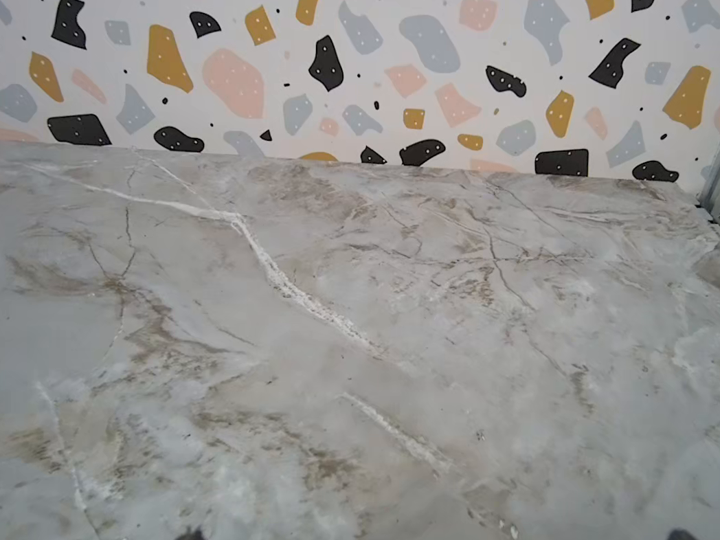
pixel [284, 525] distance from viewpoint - 19.9 centimetres
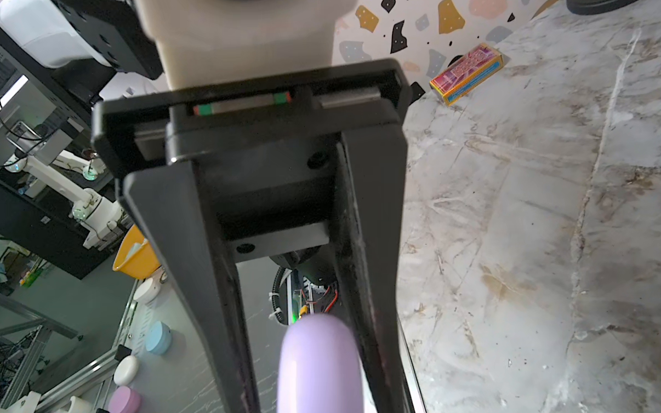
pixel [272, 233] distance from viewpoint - 14.4 centimetres
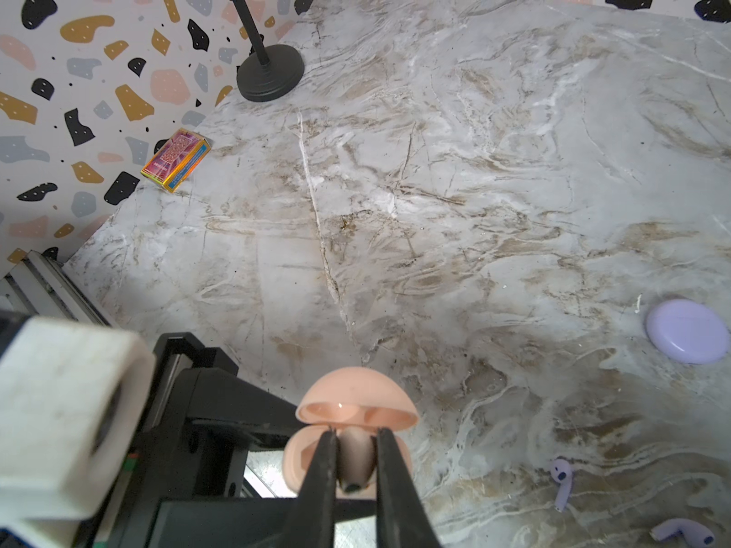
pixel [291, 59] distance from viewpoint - 50.0 centimetres
